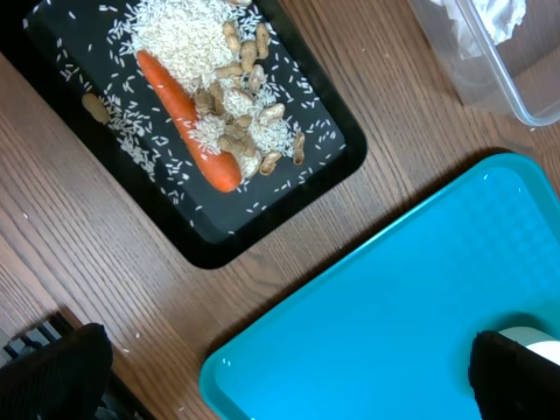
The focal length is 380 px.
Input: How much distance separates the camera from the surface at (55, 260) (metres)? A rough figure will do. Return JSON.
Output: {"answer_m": 0.37}
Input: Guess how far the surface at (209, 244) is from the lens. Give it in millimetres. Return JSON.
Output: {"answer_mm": 370}
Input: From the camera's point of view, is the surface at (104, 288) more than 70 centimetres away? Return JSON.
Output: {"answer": false}
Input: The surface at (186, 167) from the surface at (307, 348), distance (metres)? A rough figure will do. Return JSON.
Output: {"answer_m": 0.23}
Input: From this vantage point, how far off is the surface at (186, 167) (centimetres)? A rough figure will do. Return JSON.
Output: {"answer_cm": 35}
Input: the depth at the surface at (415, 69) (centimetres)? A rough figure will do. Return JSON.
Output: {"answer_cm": 34}
